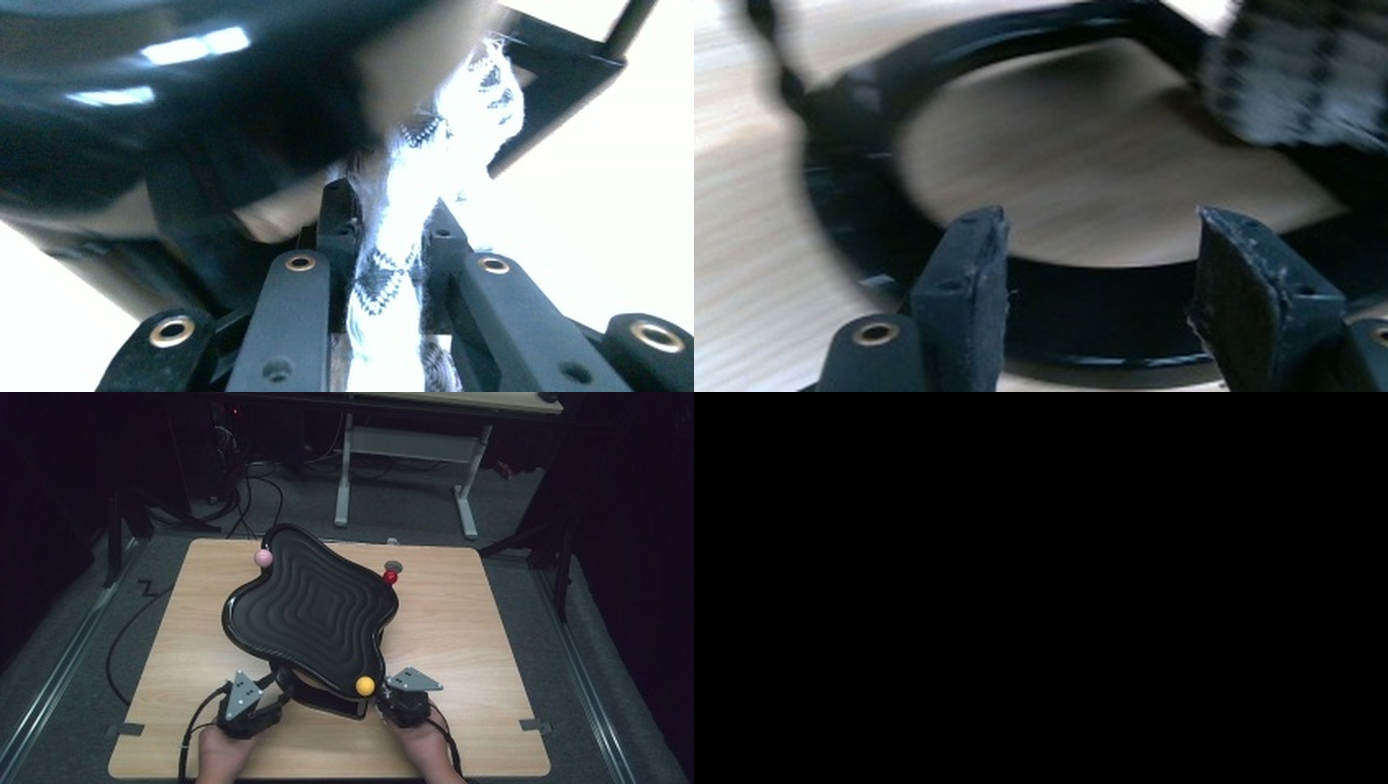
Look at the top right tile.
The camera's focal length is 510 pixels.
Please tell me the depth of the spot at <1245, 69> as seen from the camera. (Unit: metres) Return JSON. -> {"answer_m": 0.230}
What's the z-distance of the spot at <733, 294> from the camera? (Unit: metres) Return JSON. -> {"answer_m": 0.181}
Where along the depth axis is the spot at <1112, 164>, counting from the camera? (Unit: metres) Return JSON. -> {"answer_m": 0.236}
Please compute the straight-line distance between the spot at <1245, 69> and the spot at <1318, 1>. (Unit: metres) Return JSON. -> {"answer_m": 0.038}
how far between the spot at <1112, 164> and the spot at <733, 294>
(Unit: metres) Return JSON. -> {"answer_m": 0.160}
